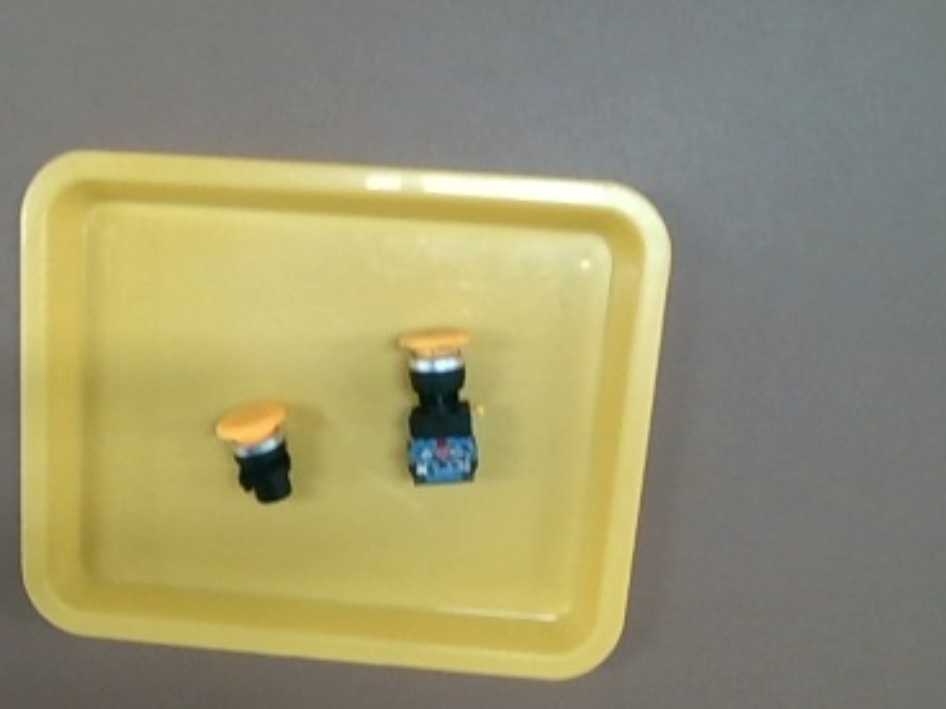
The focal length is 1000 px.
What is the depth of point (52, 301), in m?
0.531
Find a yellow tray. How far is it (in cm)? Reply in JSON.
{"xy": [196, 288], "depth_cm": 54.3}
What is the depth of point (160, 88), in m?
0.523
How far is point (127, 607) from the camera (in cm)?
56.5
